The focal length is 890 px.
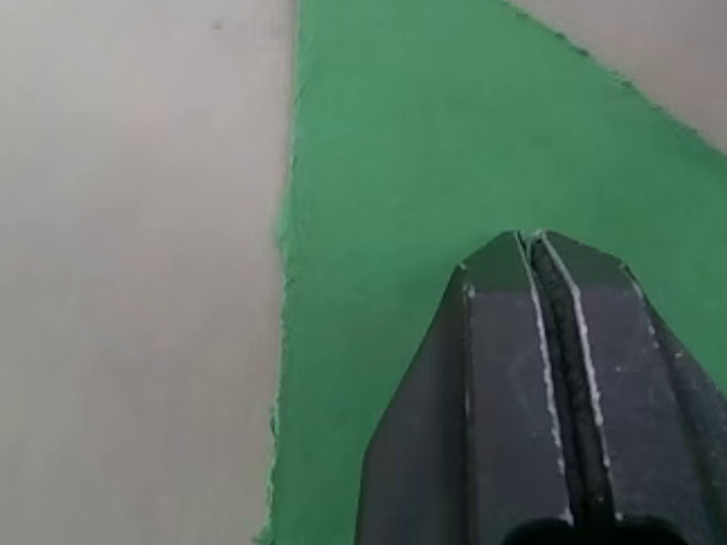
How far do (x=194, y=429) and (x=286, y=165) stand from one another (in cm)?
3.5

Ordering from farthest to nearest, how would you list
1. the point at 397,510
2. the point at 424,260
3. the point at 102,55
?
the point at 102,55 > the point at 424,260 > the point at 397,510

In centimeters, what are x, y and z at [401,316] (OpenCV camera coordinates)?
(0.4, 0.5, 9.9)

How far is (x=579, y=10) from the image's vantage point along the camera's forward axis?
0.400 ft

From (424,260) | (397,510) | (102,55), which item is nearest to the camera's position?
(397,510)

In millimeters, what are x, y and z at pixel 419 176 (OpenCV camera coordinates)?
(7, -12, 107)

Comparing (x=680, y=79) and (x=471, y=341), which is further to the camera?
(x=680, y=79)

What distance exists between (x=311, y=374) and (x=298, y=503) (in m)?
0.01

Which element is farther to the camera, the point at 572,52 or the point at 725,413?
the point at 572,52

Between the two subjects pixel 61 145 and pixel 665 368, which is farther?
pixel 61 145

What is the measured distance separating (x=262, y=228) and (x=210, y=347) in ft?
0.05

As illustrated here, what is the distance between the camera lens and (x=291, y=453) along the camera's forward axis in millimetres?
98

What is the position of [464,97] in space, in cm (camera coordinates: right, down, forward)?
(1.3, -2.2, 11.2)

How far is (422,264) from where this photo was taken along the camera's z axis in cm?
10.1

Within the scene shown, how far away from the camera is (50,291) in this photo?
0.382 ft

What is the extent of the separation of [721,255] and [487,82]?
0.121 ft

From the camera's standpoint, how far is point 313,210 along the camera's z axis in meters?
0.11

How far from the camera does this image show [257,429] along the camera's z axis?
101 millimetres

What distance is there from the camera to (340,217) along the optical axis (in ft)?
0.35

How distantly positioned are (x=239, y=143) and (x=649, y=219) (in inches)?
2.13

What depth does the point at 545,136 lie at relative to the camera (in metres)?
0.11

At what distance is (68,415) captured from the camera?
0.11 m

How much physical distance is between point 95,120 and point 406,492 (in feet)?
0.28
